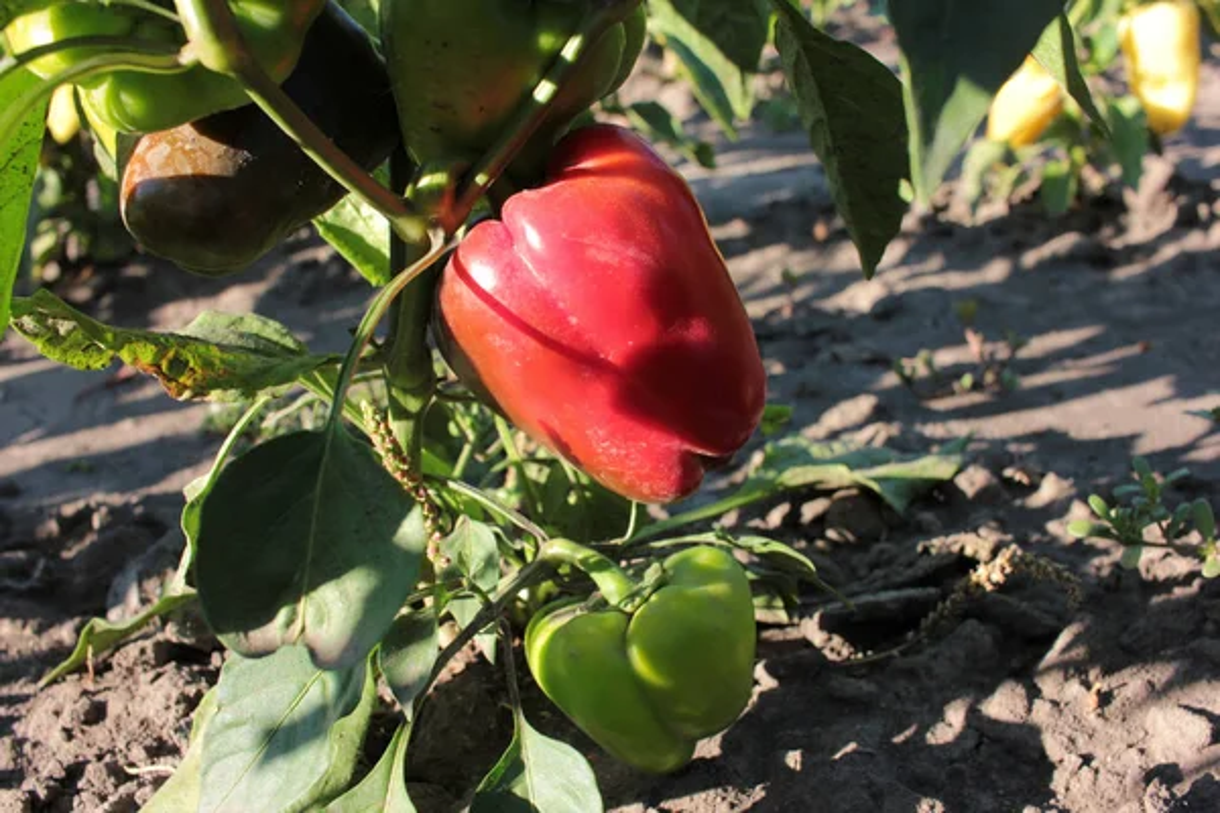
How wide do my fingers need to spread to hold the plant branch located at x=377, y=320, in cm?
0.4 cm.
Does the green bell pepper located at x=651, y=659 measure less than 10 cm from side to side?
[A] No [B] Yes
[B]
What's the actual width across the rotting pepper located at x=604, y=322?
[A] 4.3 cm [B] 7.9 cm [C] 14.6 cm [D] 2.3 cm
[B]
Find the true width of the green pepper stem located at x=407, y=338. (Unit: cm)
1.0 cm.
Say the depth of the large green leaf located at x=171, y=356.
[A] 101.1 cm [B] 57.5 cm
[B]
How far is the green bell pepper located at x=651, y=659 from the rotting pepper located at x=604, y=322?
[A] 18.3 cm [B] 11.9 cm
[B]
